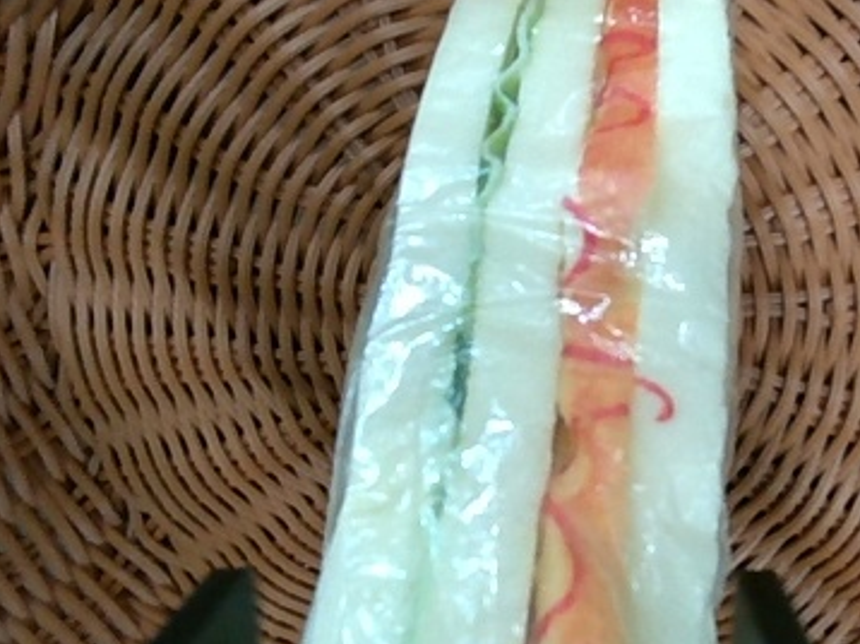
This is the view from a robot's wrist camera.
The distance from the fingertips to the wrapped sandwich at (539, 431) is 57 millimetres.
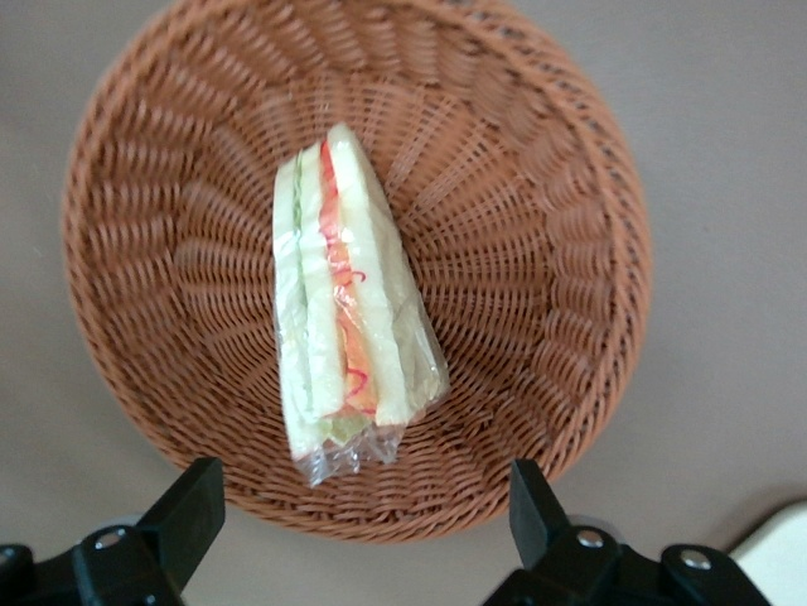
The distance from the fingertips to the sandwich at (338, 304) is 64 millimetres.
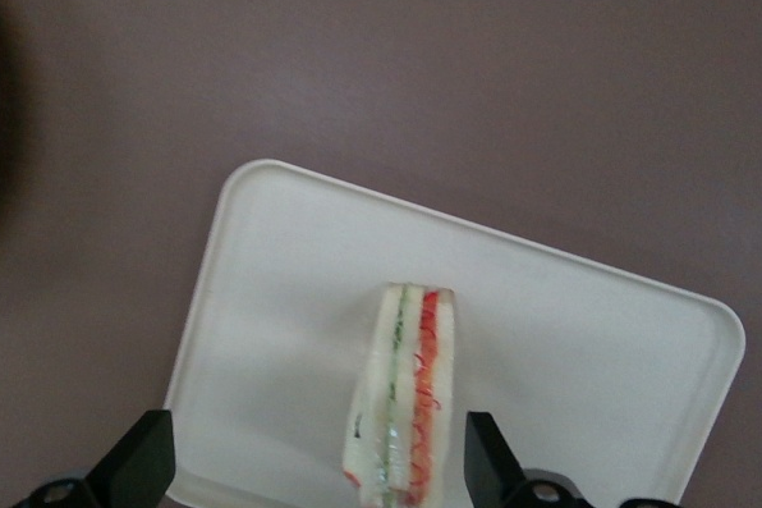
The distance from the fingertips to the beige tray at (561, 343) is 248 millimetres.
